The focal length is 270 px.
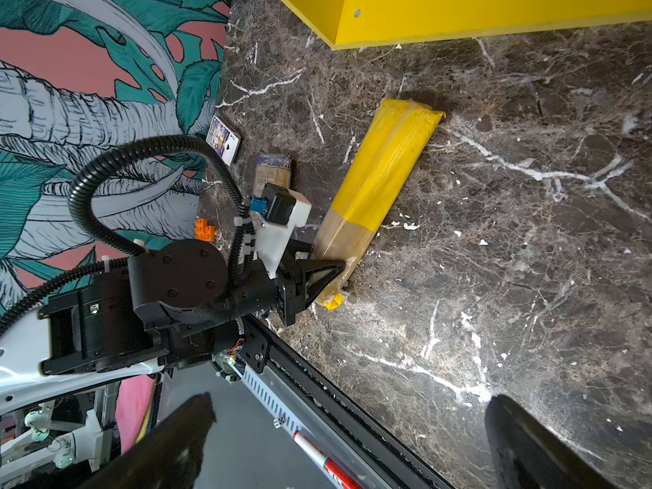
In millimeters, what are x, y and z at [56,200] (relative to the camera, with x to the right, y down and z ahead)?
(-513, -78, 569)

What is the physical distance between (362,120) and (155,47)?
1.650ft

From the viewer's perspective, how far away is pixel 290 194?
29.5cm

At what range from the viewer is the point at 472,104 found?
296 mm

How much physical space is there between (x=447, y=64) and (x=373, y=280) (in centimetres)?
26.2

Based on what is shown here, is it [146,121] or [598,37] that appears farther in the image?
[146,121]

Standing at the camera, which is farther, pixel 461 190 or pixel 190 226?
pixel 190 226

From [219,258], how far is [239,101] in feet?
1.506

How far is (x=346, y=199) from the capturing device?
0.353m

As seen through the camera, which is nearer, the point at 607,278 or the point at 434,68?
the point at 607,278

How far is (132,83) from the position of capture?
59.4 cm

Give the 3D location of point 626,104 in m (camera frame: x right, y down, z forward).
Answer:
(0.256, -0.111, 0.216)

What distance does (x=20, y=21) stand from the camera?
18.84 inches

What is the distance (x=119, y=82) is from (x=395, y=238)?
61.7cm

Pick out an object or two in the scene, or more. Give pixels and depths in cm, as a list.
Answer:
- yellow pack [386, 170]: 32.0 cm

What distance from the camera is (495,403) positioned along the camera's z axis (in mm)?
85

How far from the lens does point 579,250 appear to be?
0.232 m

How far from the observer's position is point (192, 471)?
0.086m
